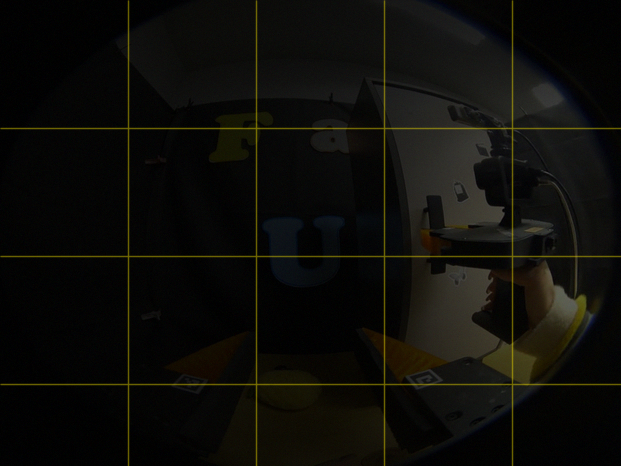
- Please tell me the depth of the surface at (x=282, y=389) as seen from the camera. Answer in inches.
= 15.0
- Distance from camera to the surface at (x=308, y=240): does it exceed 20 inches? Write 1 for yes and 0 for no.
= 1
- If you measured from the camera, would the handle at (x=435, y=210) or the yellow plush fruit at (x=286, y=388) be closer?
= handle
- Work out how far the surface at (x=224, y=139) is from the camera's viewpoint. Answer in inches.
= 29.6
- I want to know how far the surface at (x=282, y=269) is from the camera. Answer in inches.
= 31.5
